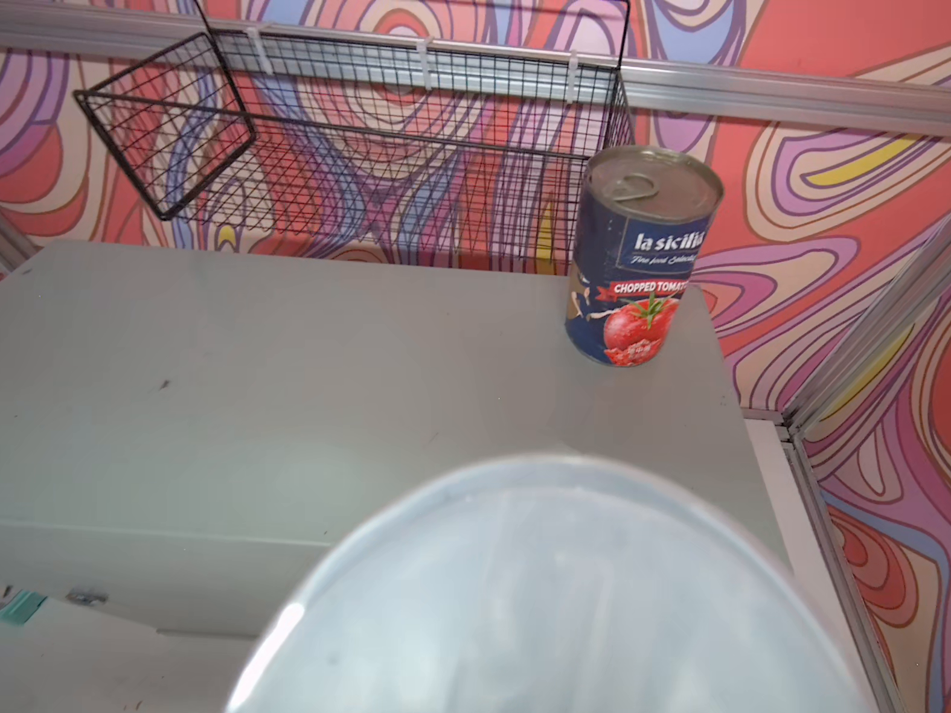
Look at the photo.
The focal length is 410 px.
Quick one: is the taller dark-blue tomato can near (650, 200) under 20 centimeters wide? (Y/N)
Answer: Y.
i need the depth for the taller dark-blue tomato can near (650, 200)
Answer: Approximately 20.8 centimeters.
